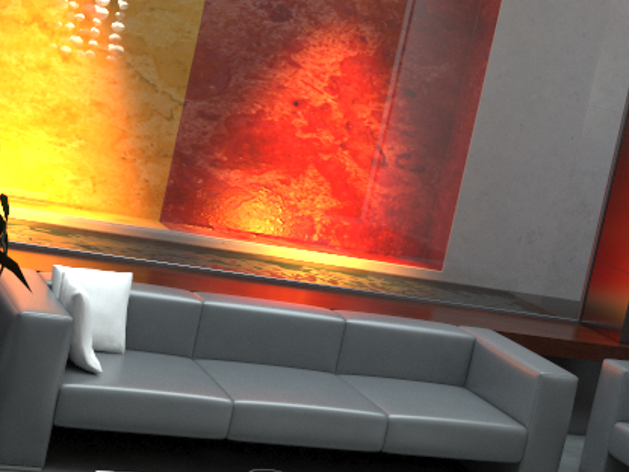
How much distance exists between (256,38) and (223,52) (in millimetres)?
205

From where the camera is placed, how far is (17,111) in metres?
7.08

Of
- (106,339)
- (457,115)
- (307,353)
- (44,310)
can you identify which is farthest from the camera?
(457,115)

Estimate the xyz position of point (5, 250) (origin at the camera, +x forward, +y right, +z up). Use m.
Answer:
(1.37, -0.31, -0.01)

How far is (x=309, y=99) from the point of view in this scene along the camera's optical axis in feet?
25.0

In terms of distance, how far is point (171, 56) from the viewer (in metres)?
7.30

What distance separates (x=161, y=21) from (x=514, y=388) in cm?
270

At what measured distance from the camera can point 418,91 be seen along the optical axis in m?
7.86

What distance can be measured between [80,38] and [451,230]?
98.6 inches

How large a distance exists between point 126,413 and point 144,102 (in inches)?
84.9

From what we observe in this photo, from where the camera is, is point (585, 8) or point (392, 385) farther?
point (585, 8)

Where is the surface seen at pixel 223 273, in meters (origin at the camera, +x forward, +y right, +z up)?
(7.64, -0.51, -0.21)

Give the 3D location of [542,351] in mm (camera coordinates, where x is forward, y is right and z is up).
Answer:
(7842, 1337, -679)

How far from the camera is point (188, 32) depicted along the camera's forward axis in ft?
24.0

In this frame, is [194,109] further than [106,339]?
Yes

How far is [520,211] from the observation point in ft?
27.1

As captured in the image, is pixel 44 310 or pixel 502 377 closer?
pixel 44 310

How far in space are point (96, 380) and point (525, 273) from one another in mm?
3473

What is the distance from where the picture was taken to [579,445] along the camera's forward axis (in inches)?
313

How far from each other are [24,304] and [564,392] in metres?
2.60

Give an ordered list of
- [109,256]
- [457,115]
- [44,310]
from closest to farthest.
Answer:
[44,310] < [109,256] < [457,115]

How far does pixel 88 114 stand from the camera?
23.6ft

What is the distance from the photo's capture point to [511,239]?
8285 mm
